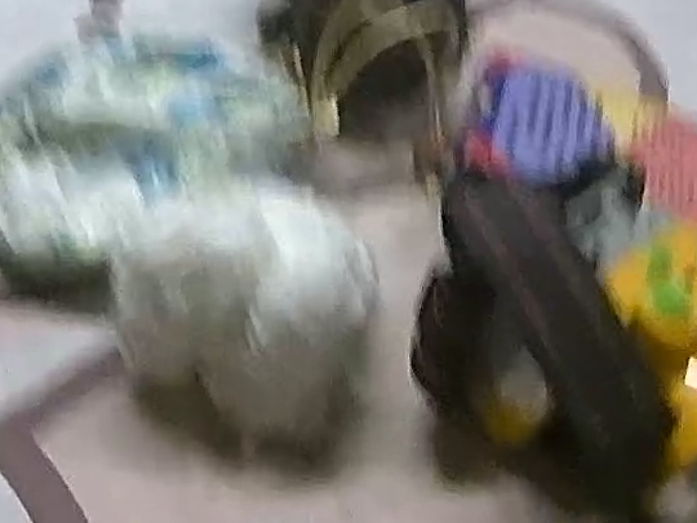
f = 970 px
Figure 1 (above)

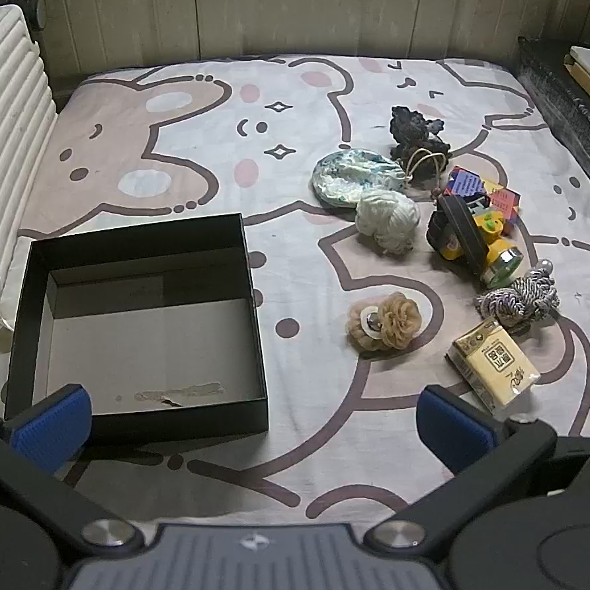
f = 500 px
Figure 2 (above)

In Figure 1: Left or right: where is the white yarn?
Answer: Left.
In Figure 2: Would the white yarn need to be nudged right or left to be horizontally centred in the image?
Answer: Left.
